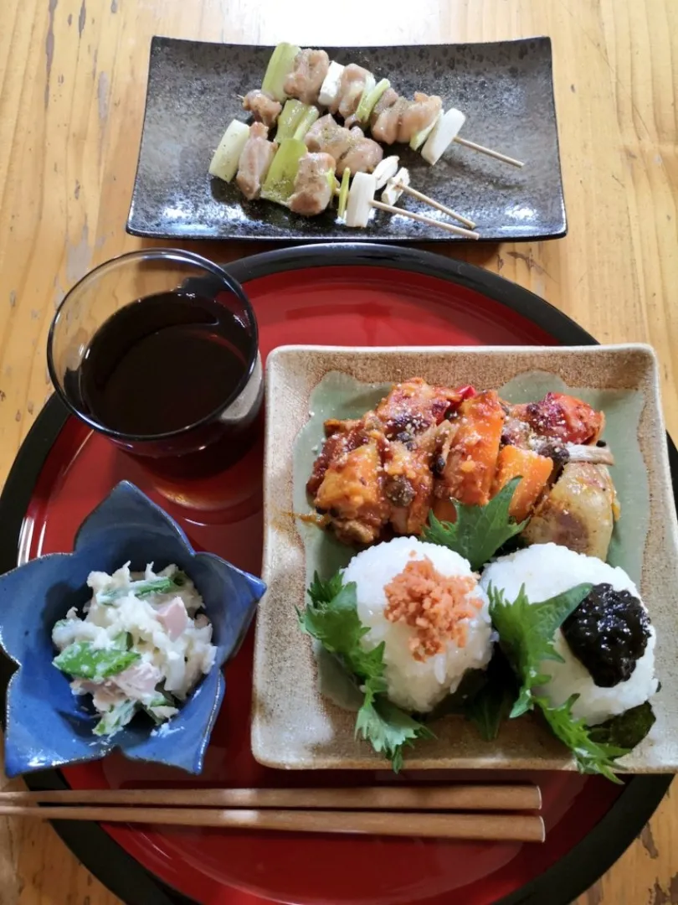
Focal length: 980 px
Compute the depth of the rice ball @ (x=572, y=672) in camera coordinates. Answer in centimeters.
37.4 cm
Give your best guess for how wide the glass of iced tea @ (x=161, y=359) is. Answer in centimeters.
8.5 cm
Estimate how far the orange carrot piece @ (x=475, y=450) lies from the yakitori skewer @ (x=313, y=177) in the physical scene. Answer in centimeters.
19.9 cm
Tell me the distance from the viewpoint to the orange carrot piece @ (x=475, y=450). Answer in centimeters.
40.0 cm
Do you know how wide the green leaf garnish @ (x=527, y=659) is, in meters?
0.055 m
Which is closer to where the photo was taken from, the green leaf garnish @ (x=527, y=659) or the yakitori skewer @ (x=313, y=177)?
The green leaf garnish
